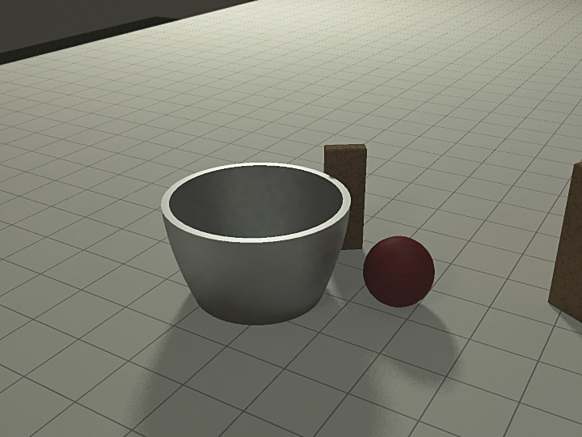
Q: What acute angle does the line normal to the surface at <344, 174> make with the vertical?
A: Roughly 90 deg
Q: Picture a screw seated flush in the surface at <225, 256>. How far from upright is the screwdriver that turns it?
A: Roughly 83 deg
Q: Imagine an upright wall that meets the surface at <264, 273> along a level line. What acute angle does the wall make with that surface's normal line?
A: Roughly 79 deg
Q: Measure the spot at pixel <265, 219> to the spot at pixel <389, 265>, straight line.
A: Roughly 9.9 centimeters
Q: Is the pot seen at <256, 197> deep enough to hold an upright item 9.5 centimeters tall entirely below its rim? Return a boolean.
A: False
